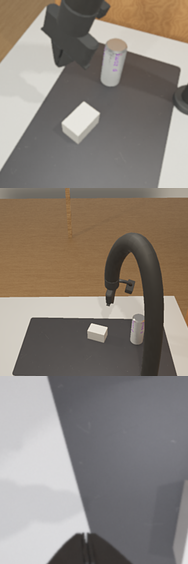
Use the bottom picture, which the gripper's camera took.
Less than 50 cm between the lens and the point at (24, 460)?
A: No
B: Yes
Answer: B: Yes
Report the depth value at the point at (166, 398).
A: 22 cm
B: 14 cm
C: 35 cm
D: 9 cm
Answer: A: 22 cm
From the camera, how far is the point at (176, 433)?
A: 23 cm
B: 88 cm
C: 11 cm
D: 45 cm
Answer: A: 23 cm
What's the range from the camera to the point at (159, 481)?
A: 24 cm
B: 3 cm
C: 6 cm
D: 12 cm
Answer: A: 24 cm
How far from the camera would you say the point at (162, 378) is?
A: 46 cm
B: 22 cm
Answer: B: 22 cm
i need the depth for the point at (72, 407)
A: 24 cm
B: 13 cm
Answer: A: 24 cm
